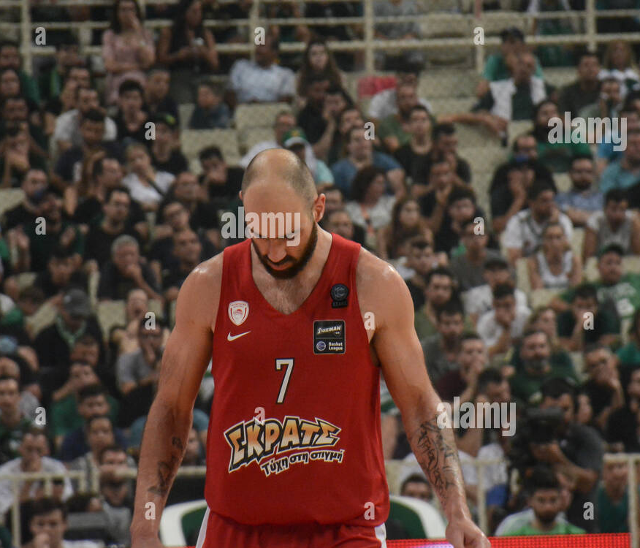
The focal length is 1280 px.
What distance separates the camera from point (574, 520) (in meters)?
5.98

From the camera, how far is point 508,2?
8053mm

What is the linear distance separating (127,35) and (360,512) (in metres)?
4.68

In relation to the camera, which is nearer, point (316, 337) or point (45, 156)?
point (316, 337)

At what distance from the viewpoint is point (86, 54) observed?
7.35 meters

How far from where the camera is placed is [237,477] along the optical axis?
3.28 m

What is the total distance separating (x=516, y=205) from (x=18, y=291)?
2.67 m

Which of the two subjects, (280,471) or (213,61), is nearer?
(280,471)

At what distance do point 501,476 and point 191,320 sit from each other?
120 inches

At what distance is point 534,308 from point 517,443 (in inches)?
32.3

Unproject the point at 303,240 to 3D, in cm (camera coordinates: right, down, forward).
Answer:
(-4, -9, 328)

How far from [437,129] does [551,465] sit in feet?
6.76

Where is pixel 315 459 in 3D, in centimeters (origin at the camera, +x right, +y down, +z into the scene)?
(-1, 47, 327)

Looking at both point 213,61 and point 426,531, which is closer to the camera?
point 426,531

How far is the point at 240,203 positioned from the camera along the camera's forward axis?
6742 millimetres

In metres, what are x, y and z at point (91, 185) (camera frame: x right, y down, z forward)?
(-1.23, -0.47, 6.83)

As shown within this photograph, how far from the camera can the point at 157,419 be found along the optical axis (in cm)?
337

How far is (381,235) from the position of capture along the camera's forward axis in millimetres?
6731

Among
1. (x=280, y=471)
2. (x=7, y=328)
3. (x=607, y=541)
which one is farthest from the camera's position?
(x=7, y=328)

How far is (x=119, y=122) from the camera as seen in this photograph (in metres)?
7.07

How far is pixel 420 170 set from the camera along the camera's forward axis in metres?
7.00

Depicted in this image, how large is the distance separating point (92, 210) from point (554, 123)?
8.51 feet

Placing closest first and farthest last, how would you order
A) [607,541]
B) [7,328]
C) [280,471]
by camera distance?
[280,471] < [607,541] < [7,328]
